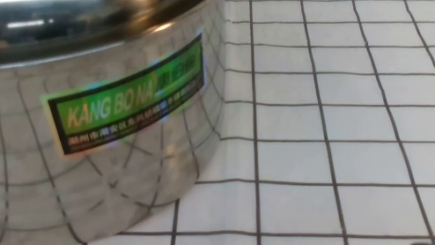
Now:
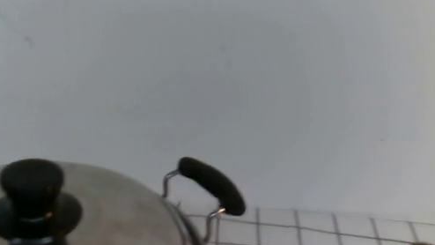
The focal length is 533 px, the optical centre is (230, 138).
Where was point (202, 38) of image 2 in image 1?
out of view
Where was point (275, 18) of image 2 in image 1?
out of view
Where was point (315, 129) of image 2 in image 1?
out of view
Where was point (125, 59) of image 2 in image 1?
out of view
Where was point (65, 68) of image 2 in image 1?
out of view
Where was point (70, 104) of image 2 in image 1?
out of view
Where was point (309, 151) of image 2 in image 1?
out of view
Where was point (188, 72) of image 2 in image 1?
out of view
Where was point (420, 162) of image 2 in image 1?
out of view
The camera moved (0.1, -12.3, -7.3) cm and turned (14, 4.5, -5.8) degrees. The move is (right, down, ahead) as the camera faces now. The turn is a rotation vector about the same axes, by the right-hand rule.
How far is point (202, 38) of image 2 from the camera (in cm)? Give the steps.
Match in image 1: out of view, so can't triangulate
Estimated depth ≈ 53.8 cm
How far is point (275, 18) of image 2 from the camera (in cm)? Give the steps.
Match in image 1: out of view, so can't triangulate
Estimated depth ≈ 52.8 cm
